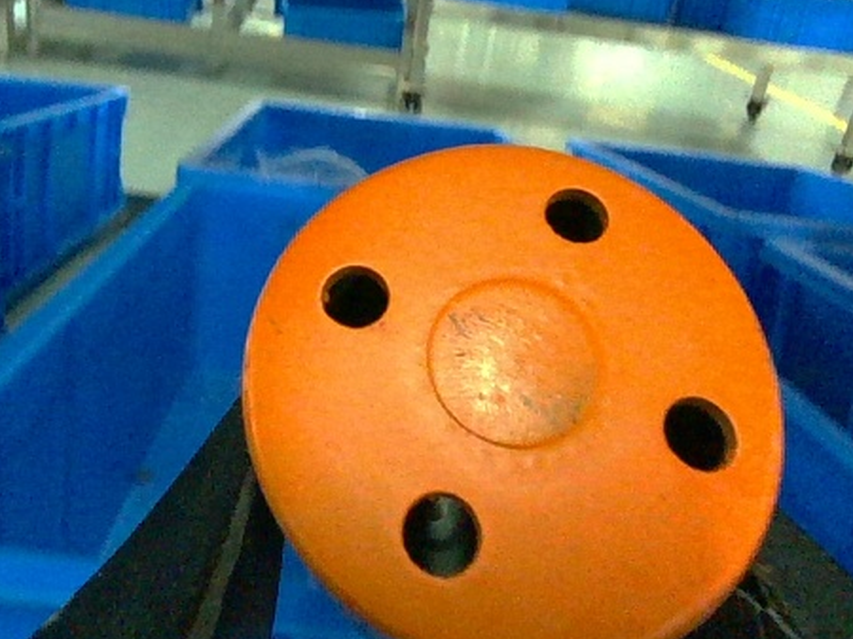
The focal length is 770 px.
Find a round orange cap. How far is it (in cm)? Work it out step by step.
Position in the image: (514, 397)
Opposite edges: (245, 402), (778, 402)
Size in pixels = 778 − 245 = 533 px
Physical size ≈ 4.6 cm
Distance from the camera = focal length × physical size / size in pixels = 770 × 4.6 / 533 = 6.6 cm
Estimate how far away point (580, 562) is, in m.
0.06
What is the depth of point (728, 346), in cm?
6.5
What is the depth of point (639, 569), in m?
0.06
